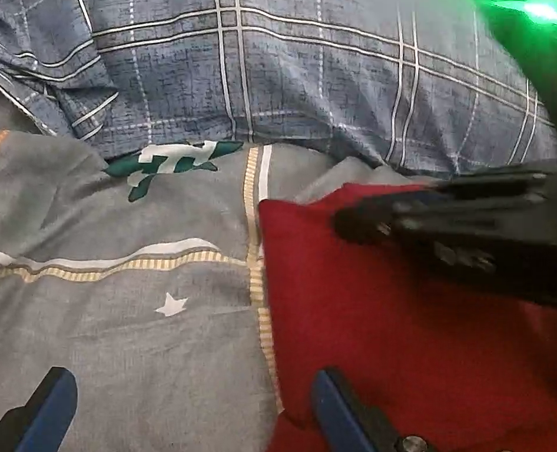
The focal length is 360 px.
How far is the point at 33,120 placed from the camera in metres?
0.21

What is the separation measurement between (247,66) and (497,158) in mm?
268

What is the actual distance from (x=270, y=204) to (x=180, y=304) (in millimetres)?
82

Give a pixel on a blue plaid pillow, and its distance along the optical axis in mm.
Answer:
[271,36], 257 mm

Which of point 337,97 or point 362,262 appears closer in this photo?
point 362,262

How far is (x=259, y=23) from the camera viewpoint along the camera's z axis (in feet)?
0.82

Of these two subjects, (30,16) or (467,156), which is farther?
(467,156)

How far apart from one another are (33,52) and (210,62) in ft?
0.46

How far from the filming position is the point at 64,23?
21.5cm

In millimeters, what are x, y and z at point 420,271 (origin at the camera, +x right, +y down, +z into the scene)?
(67, 19, 160)

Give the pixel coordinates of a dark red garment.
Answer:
(417,360)

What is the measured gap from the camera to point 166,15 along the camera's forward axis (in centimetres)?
24.2

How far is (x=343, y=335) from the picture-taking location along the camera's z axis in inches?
5.72

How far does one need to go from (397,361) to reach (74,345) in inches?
5.67

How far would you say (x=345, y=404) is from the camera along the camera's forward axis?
9.0 cm

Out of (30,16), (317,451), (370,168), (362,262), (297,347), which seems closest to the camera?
(317,451)

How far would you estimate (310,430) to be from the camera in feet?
0.38

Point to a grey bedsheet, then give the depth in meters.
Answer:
[35, 301], 0.158 meters

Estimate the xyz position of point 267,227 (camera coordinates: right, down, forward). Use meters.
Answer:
(-0.006, 0.001, 0.202)

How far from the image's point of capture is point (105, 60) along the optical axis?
25.0 cm
